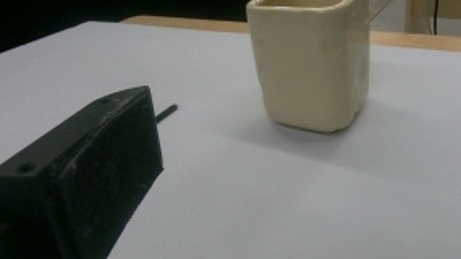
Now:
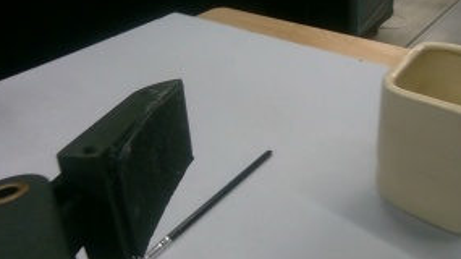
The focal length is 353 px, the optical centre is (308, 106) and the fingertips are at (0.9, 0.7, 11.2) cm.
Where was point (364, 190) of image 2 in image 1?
[259, 119]
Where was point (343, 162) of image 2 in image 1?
[242, 104]
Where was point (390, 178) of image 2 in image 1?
[272, 96]
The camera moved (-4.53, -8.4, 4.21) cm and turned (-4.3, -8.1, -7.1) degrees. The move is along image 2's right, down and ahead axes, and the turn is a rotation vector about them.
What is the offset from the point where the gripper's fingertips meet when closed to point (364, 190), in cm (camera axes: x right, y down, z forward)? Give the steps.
Match in image 1: (259, 119)
Lens distortion: small
Corrected for the turn = (259, 119) rotated by (4.3, 8.1, 7.1) degrees = (310, 89)
Shift in y = 89 − 190 = -101 px
Pixels from centre = 89 − 106 = -17 px
Depth = (focal length × move down − pixels from centre × move ahead) / shift = (353 × (-8.4) − (-17) × 4.21) / (-101) = (-2965.2 − (-71.57)) / (-101) = -2893.63 / (-101) = 28.6 cm
Right of the camera = (x − centre x) × depth / focal length = (364 − 308) × 28.6 / 353 = 4.5 cm
Down from the camera = (y − centre y) × depth / focal length = (190 − 106) × 28.6 / 353 = 6.8 cm
Offset = (right, down, depth) − fingertips = (4.5, 6.8, 28.6) − (0.9, 0.7, 11.2) = (3.6, 6.1, 17.4) cm
If I closed now, would that point be between the fingertips? no
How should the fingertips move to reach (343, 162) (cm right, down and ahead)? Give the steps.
Match in image 1: (242, 104)
Lens distortion: small
Corrected for the turn = (242, 104) rotated by (4.3, 8.1, 7.1) degrees = (295, 73)
Shift in y = 73 − 162 = -89 px
Pixels from centre = 73 − 106 = -33 px
Depth = (focal length × move down − pixels from centre × move ahead) / shift = (353 × (-8.4) − (-33) × 4.21) / (-89) = (-2965.2 − (-138.93)) / (-89) = -2826.27 / (-89) = 31.8 cm
Right of the camera = (x − centre x) × depth / focal length = (343 − 308) × 31.8 / 353 = 3.2 cm
Down from the camera = (y − centre y) × depth / focal length = (162 − 106) × 31.8 / 353 = 5.0 cm
Offset = (right, down, depth) − fingertips = (3.2, 5.0, 31.8) − (0.9, 0.7, 11.2) = (2.3, 4.3, 20.6) cm
If I closed now, would that point be between the fingertips? no
